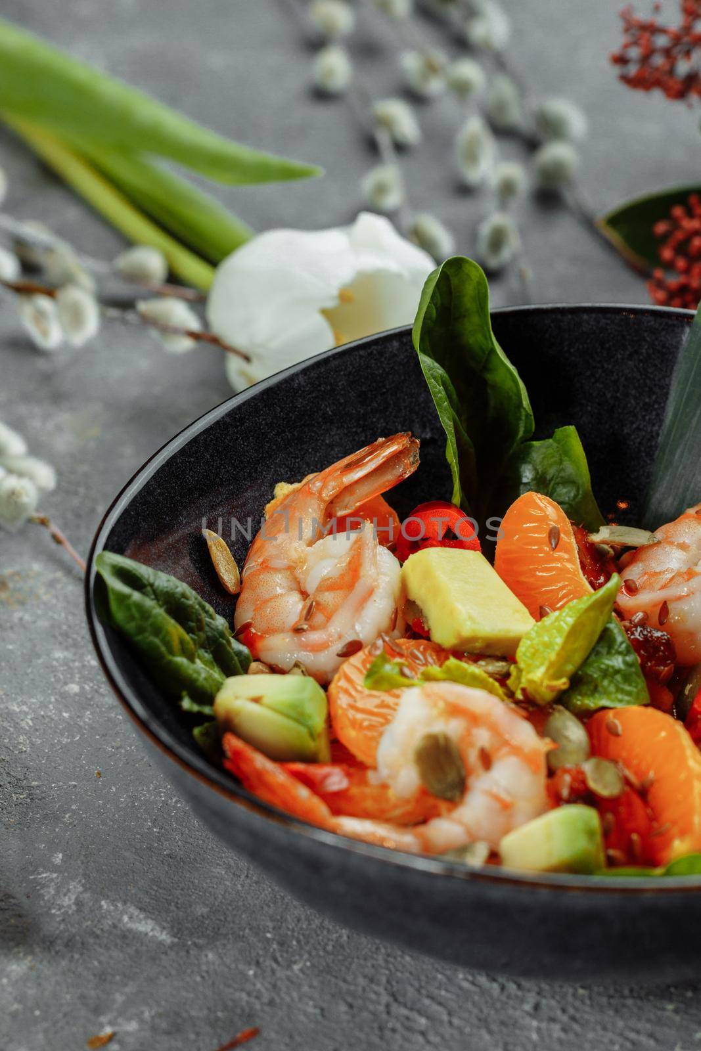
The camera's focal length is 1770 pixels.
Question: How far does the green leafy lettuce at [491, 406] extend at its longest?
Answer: 0.082 m

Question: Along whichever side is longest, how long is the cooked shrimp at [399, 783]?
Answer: 0.066 m

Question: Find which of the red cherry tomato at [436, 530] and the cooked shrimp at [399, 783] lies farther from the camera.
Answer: the red cherry tomato

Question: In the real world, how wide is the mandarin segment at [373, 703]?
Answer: 0.016 m

